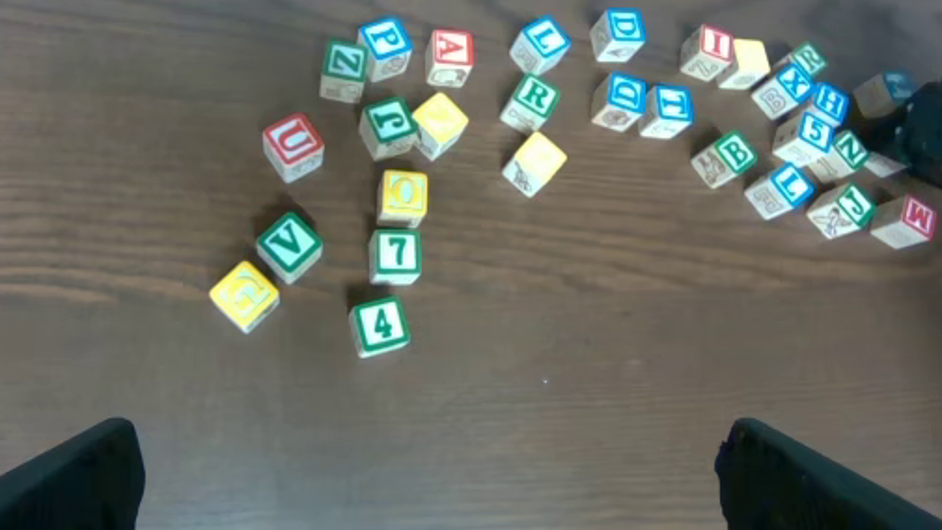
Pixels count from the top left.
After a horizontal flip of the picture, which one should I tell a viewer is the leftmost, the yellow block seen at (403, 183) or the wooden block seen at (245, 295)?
the yellow block
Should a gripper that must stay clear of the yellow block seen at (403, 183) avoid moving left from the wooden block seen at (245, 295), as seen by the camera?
no
